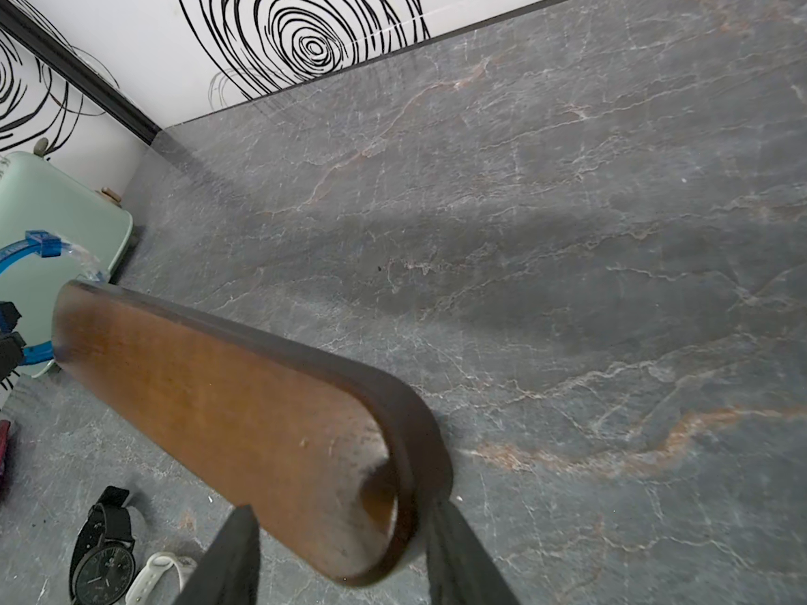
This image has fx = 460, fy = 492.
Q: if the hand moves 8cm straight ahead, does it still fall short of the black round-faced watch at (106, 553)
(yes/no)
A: Yes.
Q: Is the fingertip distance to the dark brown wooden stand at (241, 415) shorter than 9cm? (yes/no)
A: Yes.
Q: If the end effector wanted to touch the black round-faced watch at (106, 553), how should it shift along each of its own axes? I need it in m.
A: Left: 0.175m, then down: 0.239m, then forward: 0.147m.
